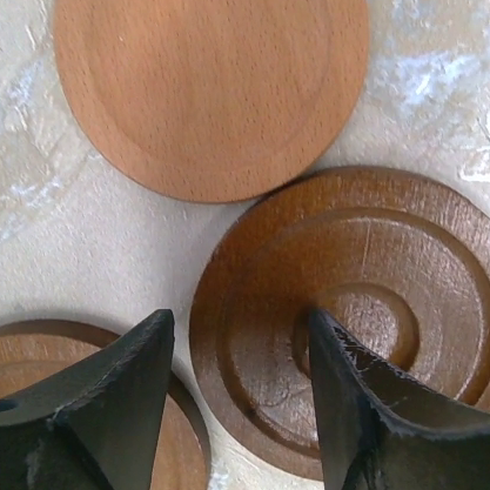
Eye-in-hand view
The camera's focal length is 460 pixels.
- if the hand moves 2.7 cm straight ahead, does it still fall short of the wooden coaster @ [381, 247]
Write 1 for yes and 0 for no.
- 0
- Is the gripper currently to the right of the brown coaster @ [18, 355], so that it must move left? Write 1 for yes and 0 for no.
- 1
- How far do the fingertips need to slide left or right to match up with the wooden coaster @ [381, 247]?
- 4 cm right.
